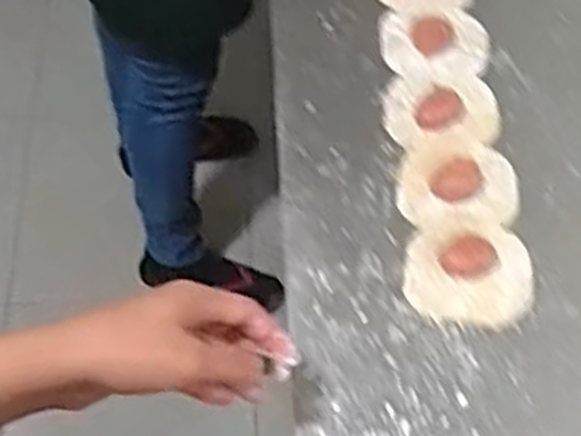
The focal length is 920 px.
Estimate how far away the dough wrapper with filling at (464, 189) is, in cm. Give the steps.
Endpoints: (395, 185), (518, 185)
Real size ≈ 9.0 cm
Apparent size = 518 − 395 = 123 px
Depth = focal length × real size ÷ apparent size = 920 × 9.0 ÷ 123 = 67.3 cm
